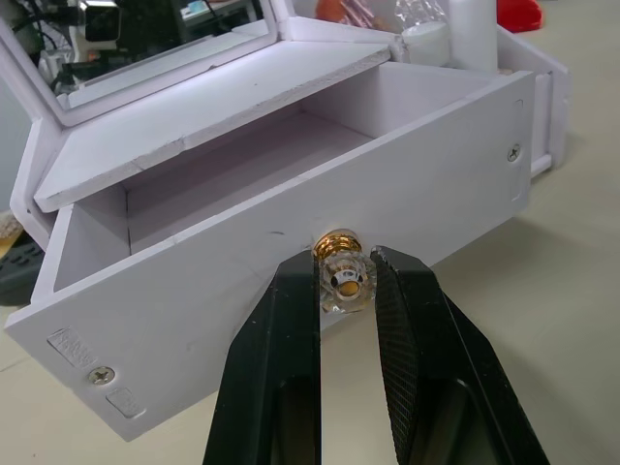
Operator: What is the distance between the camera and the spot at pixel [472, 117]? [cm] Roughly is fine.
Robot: about 10 centimetres
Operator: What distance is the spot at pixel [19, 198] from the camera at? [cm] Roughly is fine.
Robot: about 13 centimetres
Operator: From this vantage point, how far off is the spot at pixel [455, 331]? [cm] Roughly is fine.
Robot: about 6 centimetres
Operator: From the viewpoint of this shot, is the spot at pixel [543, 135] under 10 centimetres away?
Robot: nope
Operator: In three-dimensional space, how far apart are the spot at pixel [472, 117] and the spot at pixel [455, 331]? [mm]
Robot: about 65 millimetres
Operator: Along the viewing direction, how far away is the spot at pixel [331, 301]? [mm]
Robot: about 95 millimetres
